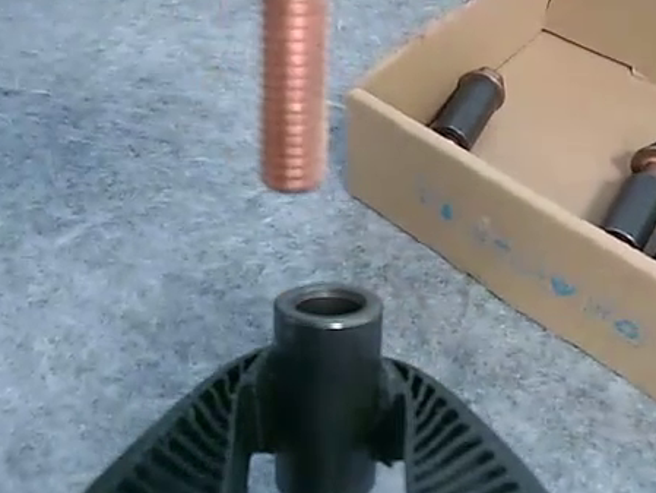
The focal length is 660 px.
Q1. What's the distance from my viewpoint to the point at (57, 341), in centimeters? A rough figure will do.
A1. 22

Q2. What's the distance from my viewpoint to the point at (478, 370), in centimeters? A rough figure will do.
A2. 21

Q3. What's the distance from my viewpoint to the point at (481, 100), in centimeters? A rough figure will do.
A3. 27

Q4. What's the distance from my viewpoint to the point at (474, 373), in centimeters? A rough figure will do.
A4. 21

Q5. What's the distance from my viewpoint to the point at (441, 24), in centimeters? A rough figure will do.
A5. 25

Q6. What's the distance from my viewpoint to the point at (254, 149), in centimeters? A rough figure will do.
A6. 28

